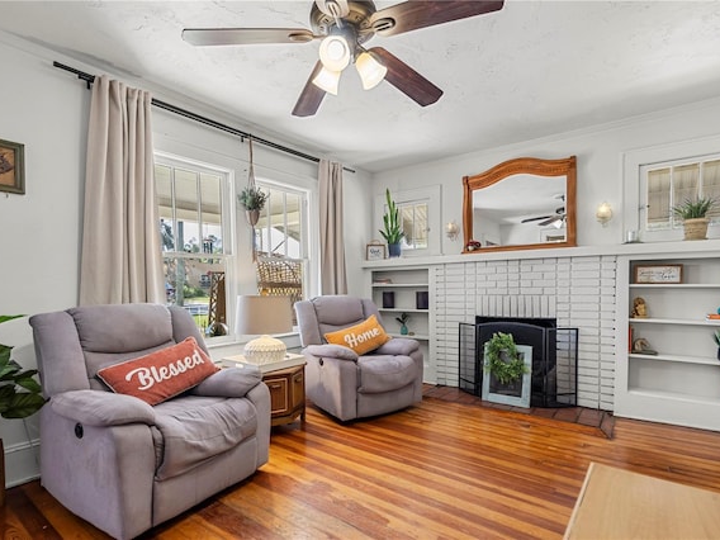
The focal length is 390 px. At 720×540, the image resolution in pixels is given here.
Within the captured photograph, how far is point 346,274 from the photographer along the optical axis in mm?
4610

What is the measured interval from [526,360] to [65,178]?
3864 millimetres

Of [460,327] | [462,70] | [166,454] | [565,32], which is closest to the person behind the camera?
[166,454]

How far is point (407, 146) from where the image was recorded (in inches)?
162

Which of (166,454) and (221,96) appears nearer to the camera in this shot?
(166,454)

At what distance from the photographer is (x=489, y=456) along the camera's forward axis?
2495 millimetres

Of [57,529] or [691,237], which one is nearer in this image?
[57,529]

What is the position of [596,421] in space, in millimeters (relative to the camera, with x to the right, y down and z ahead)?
(1920, 1230, 3114)

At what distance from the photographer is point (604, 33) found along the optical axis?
2213 millimetres

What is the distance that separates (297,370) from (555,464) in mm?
1840

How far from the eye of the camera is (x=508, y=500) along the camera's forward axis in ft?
6.51

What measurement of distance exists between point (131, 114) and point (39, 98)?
477 millimetres

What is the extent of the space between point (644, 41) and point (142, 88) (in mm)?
3287

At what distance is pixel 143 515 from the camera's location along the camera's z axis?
170 centimetres

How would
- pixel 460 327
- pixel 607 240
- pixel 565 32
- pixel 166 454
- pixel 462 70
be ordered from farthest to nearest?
1. pixel 460 327
2. pixel 607 240
3. pixel 462 70
4. pixel 565 32
5. pixel 166 454

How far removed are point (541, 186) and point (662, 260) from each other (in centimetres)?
122

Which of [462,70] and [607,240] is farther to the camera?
[607,240]

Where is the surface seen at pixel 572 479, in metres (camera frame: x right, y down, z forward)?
(1.21, 1.19, 2.18)

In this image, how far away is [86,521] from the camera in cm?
186

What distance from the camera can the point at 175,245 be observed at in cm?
317

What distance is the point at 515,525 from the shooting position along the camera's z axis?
1.77 m

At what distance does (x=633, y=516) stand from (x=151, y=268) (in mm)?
2903

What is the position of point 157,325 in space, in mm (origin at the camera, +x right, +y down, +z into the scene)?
(-1285, 351, 2499)
